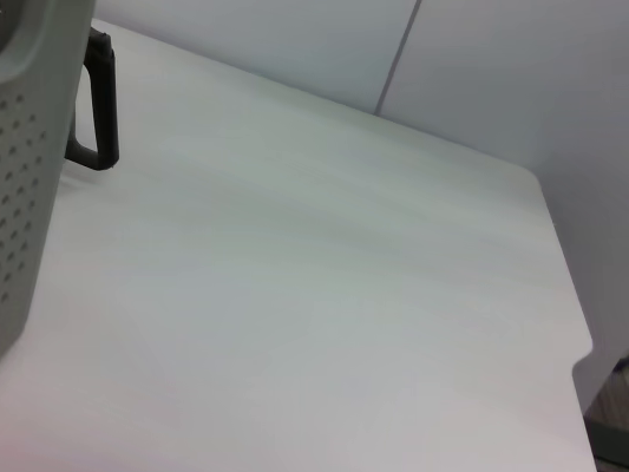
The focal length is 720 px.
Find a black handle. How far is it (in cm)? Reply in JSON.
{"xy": [100, 56], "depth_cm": 45.4}
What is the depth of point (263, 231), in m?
0.528
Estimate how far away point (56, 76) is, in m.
0.272
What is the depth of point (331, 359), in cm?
41.1
